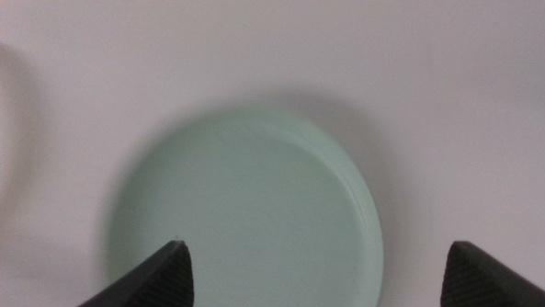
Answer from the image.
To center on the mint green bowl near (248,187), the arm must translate left.
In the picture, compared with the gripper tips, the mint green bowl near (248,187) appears higher.
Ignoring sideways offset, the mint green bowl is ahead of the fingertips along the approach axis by 15.1 cm.
